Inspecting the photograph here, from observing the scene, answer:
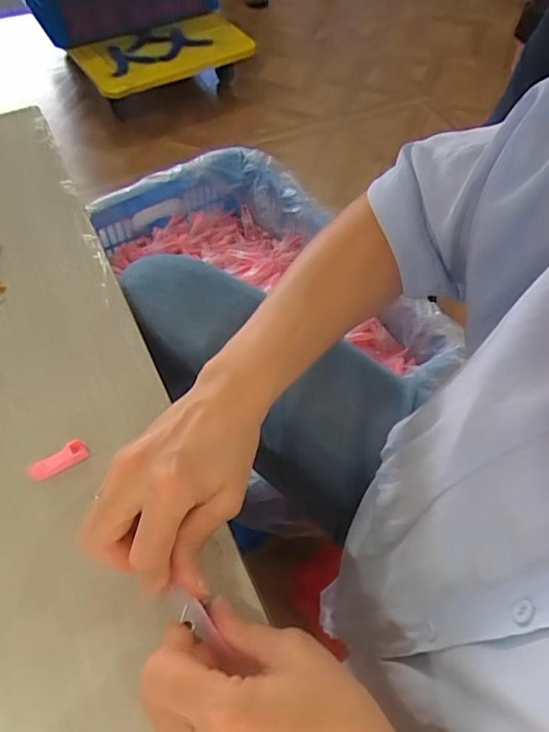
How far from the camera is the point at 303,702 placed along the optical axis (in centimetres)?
19.3

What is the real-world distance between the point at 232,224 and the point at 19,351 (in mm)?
793

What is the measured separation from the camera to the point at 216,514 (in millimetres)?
253

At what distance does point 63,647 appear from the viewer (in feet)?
0.83

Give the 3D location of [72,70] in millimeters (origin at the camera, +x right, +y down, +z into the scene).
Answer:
(-837, -1217, 2073)

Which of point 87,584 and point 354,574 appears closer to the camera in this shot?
point 87,584

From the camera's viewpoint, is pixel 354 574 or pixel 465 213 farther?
pixel 354 574

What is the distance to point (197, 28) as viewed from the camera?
1.88 meters

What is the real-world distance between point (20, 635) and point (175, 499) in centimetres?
12.9

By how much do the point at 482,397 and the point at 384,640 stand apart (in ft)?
0.62

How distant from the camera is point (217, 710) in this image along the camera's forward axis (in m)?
0.18

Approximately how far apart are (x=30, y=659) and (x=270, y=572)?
0.76m

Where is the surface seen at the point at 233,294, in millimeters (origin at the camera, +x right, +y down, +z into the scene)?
(-35, -59, 412)

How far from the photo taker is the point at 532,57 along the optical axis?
37.51 inches

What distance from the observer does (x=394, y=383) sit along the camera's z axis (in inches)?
17.77

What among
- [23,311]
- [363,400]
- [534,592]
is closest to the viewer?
[534,592]

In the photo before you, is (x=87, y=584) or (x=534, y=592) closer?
(x=534, y=592)

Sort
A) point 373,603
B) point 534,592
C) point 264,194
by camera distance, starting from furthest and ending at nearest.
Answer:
point 264,194 → point 373,603 → point 534,592

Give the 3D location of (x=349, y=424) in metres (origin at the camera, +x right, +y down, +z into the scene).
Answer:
(0.064, 0.051, 0.415)

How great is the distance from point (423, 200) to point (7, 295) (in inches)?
12.59

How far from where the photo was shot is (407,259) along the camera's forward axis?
32.7cm

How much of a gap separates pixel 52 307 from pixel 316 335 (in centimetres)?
21.8

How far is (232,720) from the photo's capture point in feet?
0.59
